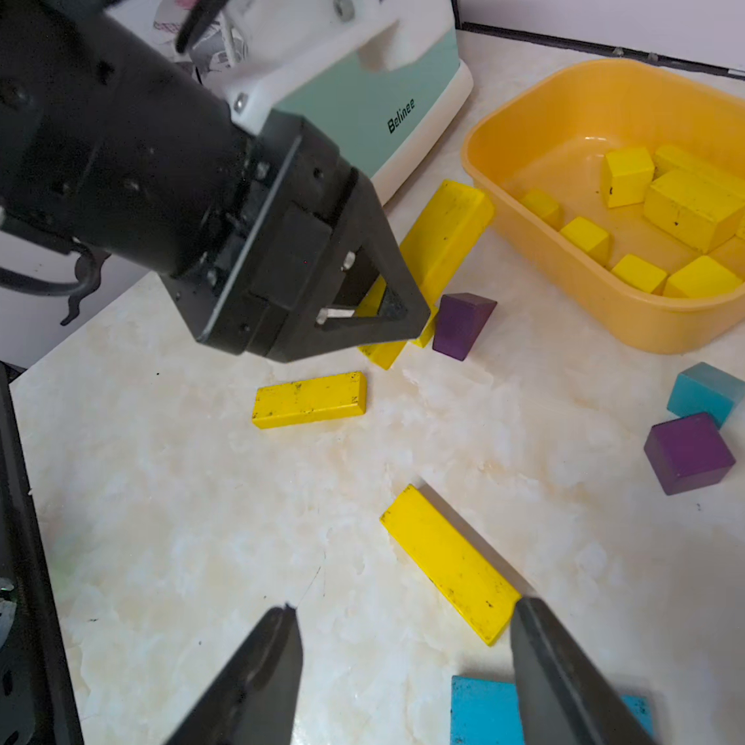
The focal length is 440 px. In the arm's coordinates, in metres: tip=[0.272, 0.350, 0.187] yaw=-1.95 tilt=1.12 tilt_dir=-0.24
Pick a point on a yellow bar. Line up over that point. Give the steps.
Yellow bar: pixel (444, 233)
Going straight down, the gripper lands at: (492, 687)
Offset right in the picture ~ 0.010 m, ignoring height (the point only appears left of the landing spot because of the viewpoint)
Offset up in the picture ~ 0.161 m
Picture right, in the arm's axes = (cos(yaw), sin(yaw)) = (cos(-1.95), sin(-1.95)) = (-0.370, -0.929)
Picture up, in the arm's axes = (-sin(yaw), cos(yaw)) = (0.929, -0.370)
Move = offset right * picture right + offset up * picture up = 0.010 * (-0.370, -0.929) + 0.161 * (0.929, -0.370) = (0.146, -0.069) m
New position = tip + move = (0.272, 0.350) + (0.146, -0.069) = (0.418, 0.281) m
Length of the move = sqrt(0.146**2 + (-0.069)**2) = 0.161 m
Already lined up (within 0.02 m)? 0.161 >= 0.02, so no
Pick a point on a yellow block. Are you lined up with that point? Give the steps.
Yellow block: pixel (449, 560)
Going straight down, the gripper lands at: (492, 687)
Offset right in the picture ~ -0.018 m
Offset up in the picture ~ 0.058 m
Picture right, in the arm's axes = (cos(yaw), sin(yaw)) = (cos(-1.95), sin(-1.95)) = (-0.370, -0.929)
Picture up, in the arm's axes = (-sin(yaw), cos(yaw)) = (0.929, -0.370)
Move = offset right * picture right + offset up * picture up = -0.018 * (-0.370, -0.929) + 0.058 * (0.929, -0.370) = (0.061, -0.005) m
New position = tip + move = (0.272, 0.350) + (0.061, -0.005) = (0.333, 0.345) m
Length of the move = sqrt(0.061**2 + (-0.005)**2) = 0.061 m
Lined up (within 0.02 m)? 0.061 >= 0.02, so no
